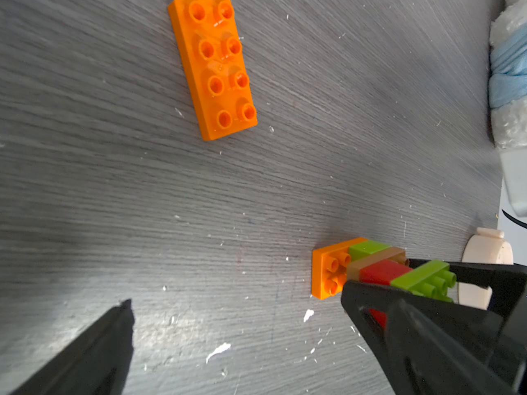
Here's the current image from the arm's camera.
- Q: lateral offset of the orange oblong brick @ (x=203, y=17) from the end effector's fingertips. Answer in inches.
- Left: 1.0in
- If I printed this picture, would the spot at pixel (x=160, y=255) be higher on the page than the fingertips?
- Yes
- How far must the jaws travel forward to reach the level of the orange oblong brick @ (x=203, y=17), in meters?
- ~0.084m
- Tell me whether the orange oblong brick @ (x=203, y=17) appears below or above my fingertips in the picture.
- Above
